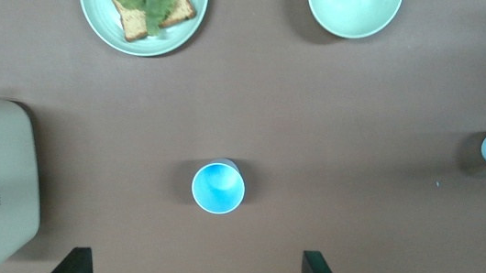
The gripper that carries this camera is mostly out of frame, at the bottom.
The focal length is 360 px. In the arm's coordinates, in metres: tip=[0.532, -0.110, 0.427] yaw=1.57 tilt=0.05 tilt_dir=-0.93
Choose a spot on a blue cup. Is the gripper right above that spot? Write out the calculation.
Blue cup: pixel (218, 189)
Spot straight below the gripper: (223, 143)
Offset right in the picture ≈ -0.010 m
Offset up in the picture ≈ -0.075 m
Picture right, in the arm's axes = (cos(yaw), sin(yaw)) = (cos(1.57), sin(1.57)) = (0.001, 1.000)
Picture up, in the arm's axes = (-sin(yaw), cos(yaw)) = (-1.000, 0.001)
Move = offset right * picture right + offset up * picture up = -0.010 * (0.001, 1.000) + (-0.075) * (-1.000, 0.001) = (0.075, -0.010) m
Target = tip + move = (0.532, -0.110) + (0.075, -0.010) = (0.607, -0.120) m
Distance to move = sqrt(0.075^2 + (-0.010)^2) = 0.076 m
Lined up (within 0.02 m)? 0.076 >= 0.02, so no
